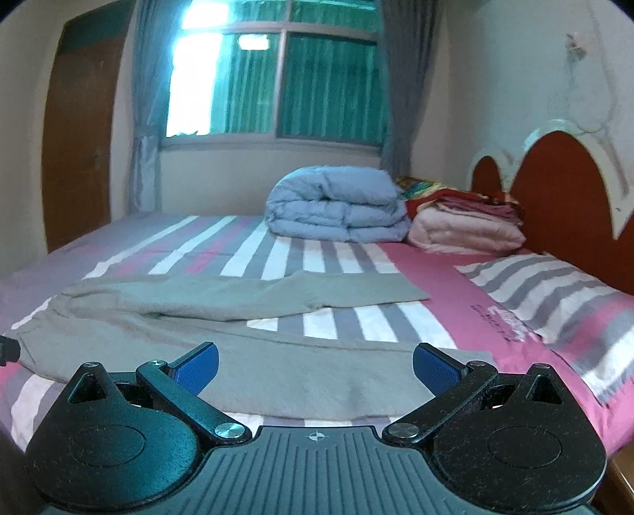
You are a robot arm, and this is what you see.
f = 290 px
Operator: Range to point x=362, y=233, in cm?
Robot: Looks like 110.6 cm.
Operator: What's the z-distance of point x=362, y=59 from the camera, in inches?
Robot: It's 68.1 in away.
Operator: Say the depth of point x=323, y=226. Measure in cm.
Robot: Depth: 109.7 cm.
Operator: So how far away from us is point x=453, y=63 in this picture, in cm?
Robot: 161.7 cm.
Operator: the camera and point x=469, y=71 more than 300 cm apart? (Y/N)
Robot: N
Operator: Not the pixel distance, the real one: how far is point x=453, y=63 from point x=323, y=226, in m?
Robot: It comes to 1.743 m.
